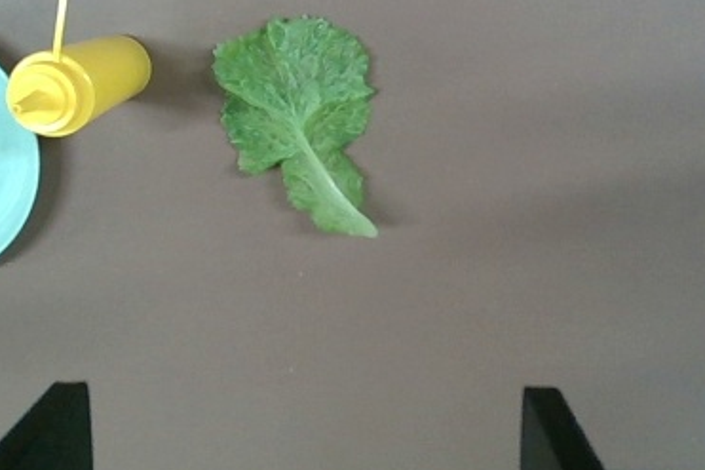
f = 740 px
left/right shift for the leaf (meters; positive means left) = 0.04
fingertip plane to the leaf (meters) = 0.38
